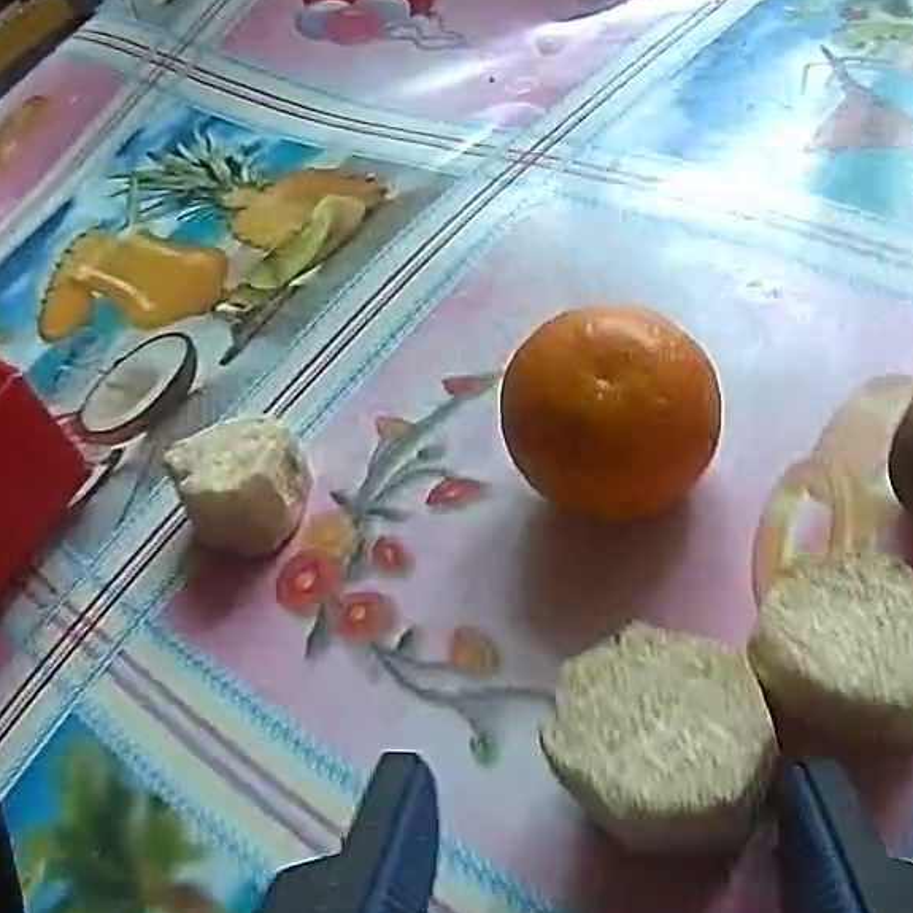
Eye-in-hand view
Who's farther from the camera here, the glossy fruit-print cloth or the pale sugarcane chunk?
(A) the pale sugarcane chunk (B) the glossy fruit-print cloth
(B)
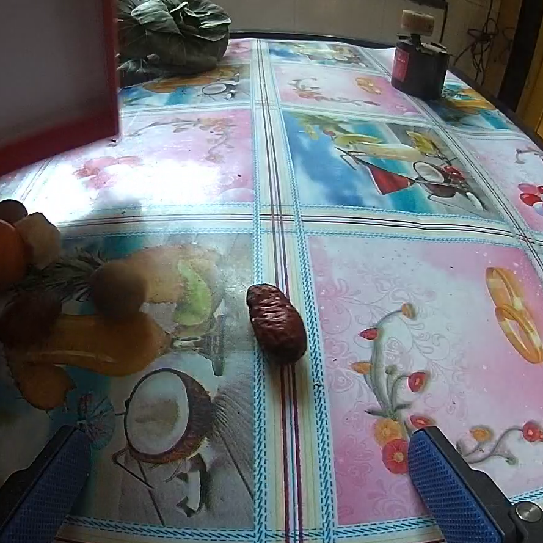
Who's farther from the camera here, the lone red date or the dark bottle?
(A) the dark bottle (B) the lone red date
(A)
